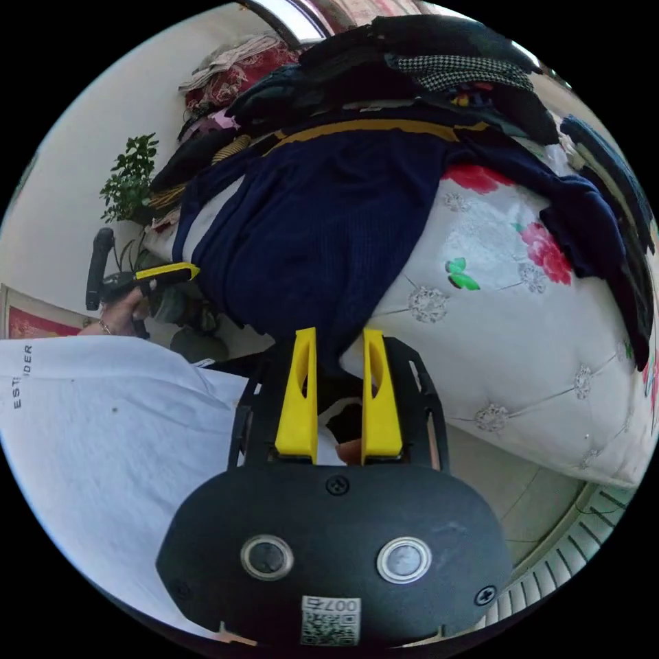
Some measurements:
<question>Is the camera closer to point column 305, row 339 than to the sweater at column 329, row 206?
[A] No [B] Yes</question>
<answer>B</answer>
<question>Is the camera closer to point column 268, row 432 than to point column 268, row 189?
[A] No [B] Yes</question>
<answer>B</answer>
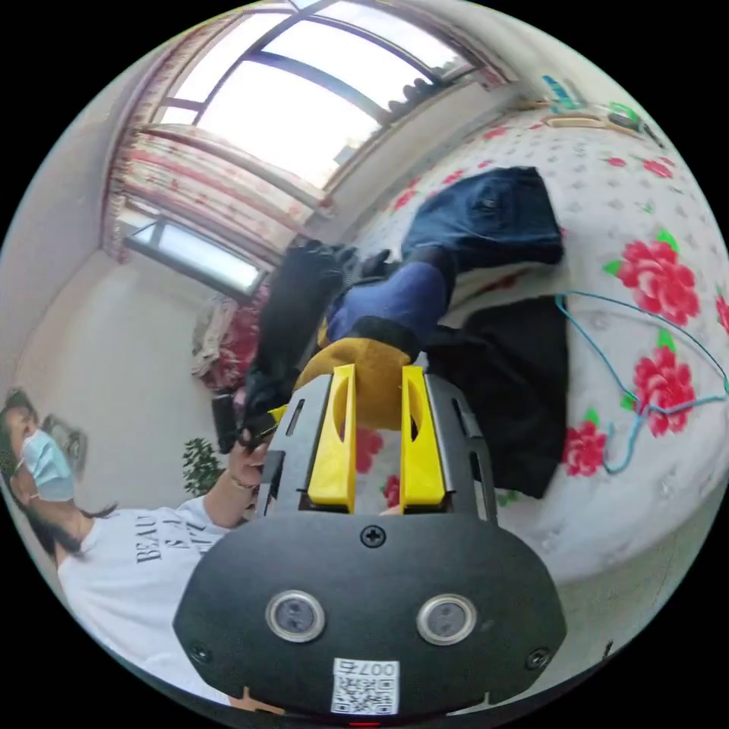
<question>Is the camera closer to point column 308, row 298 than to point column 323, row 224?
[A] Yes [B] No</question>
<answer>A</answer>
<question>Is the camera closer to point column 351, row 200 than to point column 260, row 288?
[A] Yes [B] No</question>
<answer>A</answer>
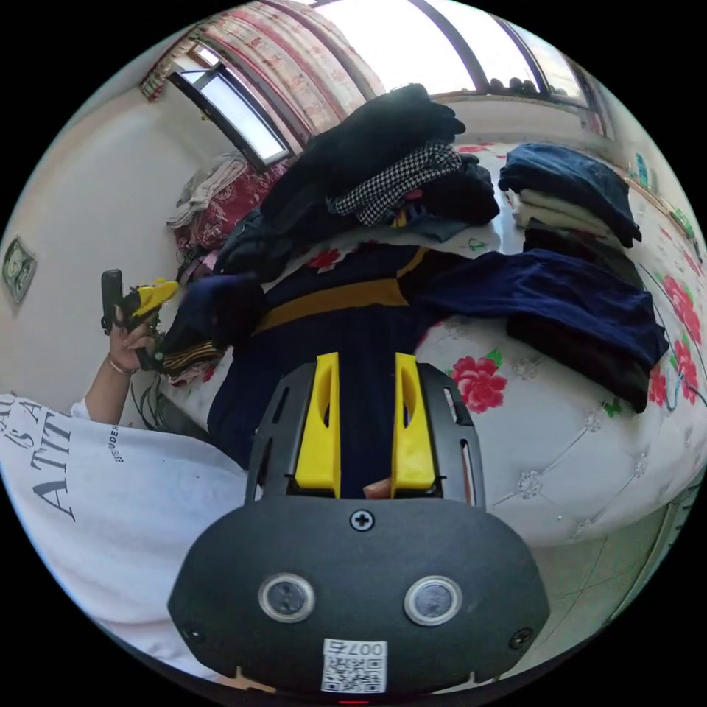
<question>Is the camera closer to the dark blue sweater at column 353, row 324 than to point column 260, row 193?
[A] No [B] Yes</question>
<answer>B</answer>
<question>Is the camera closer to point column 380, row 292 than to point column 417, row 442?
[A] No [B] Yes</question>
<answer>A</answer>
